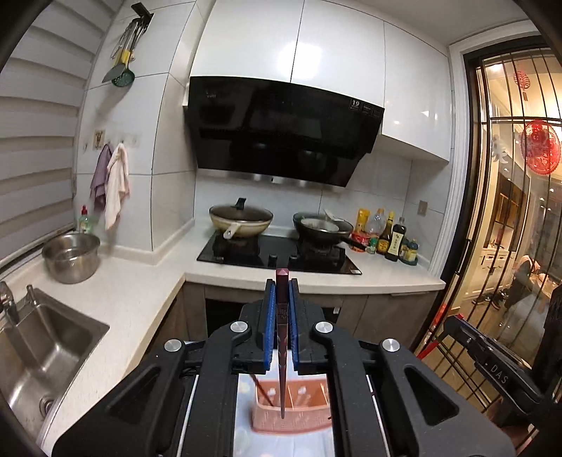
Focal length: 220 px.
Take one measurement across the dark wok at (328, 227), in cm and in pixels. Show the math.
True span ≈ 14.0 cm
Edges: (327, 245), (330, 218)
Apparent span = sqrt((330 - 327)^2 + (245 - 218)^2) = 27 px
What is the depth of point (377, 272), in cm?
100.3
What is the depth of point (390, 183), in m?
1.354
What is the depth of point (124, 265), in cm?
68.8
